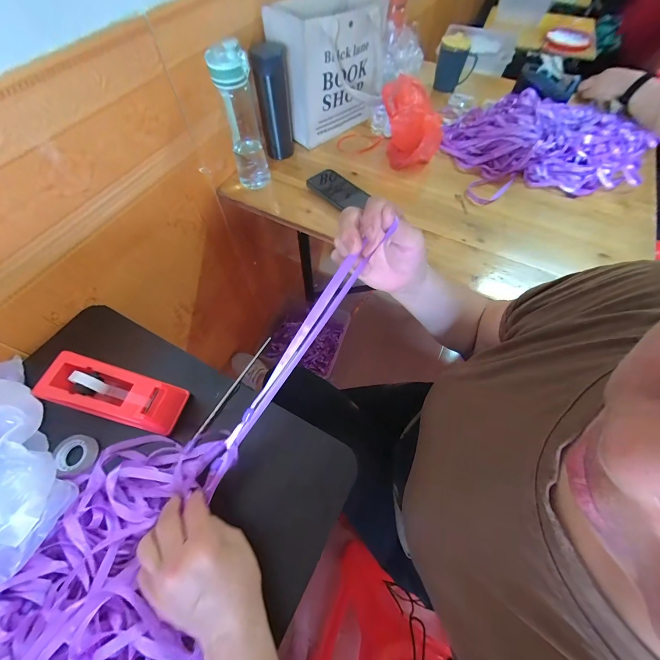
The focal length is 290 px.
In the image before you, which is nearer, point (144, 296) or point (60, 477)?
point (60, 477)

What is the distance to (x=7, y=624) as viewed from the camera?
25.7cm

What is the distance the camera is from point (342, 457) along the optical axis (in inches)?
14.62

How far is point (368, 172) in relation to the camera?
26.56 inches

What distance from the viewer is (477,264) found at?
553 millimetres

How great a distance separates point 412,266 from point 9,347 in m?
0.578

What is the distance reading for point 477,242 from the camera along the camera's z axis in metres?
0.581

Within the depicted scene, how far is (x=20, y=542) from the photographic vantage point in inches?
10.32

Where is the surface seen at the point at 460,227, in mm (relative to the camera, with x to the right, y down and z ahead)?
(271, -212, 600)

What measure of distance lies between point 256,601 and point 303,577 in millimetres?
84

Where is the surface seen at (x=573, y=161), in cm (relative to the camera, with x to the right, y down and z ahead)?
(55.4, -38.4, 65.9)

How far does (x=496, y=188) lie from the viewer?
655mm

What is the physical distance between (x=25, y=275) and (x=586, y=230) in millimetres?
1003

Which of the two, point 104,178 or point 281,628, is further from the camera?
point 104,178

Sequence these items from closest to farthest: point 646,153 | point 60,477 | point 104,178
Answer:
point 60,477 < point 104,178 < point 646,153

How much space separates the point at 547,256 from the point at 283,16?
0.678 metres

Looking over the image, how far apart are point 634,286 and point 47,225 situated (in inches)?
26.49

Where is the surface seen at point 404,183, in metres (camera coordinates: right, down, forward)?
(0.167, -0.330, 0.654)

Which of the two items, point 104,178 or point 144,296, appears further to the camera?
point 144,296

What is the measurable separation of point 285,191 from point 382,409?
0.517 meters

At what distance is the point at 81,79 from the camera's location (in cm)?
38.0

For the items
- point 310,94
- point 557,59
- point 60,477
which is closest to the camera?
point 60,477

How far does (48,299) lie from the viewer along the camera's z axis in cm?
45.0
